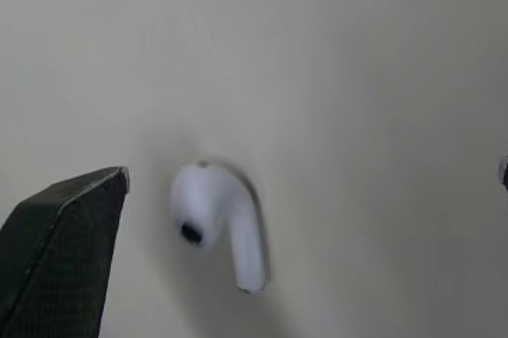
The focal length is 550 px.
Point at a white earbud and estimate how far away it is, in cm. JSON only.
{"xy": [212, 204], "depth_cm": 11.7}
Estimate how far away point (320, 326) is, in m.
0.125
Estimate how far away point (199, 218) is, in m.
0.117
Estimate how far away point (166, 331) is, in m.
0.130
